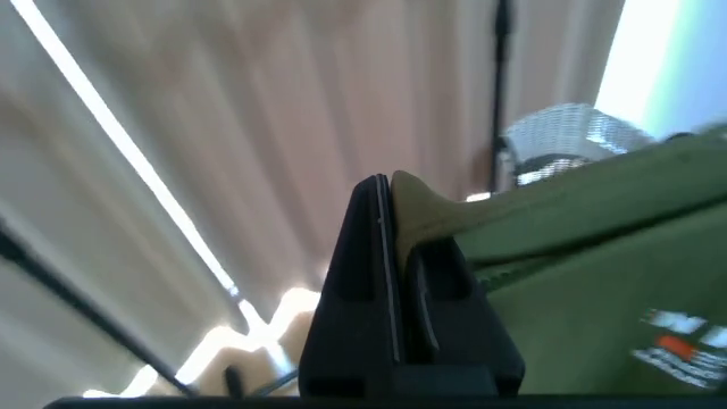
**Question:** quick q: the spot at (187, 136) farther from cam than the spot at (420, 141)? Return a boolean.
**Answer:** False

**Question:** distance from the spot at (331, 19) to the spot at (187, 136)? Give it in millimetres.
**Answer:** They're about 349 mm apart.

**Question:** What's the camera depth reading for the spot at (682, 117)? Give it in millimetres.
**Answer:** Maybe 1118 mm.

**Question:** Depth comparison between the spot at (673, 35) and the spot at (331, 19): which is farther?
**Answer:** The spot at (673, 35).

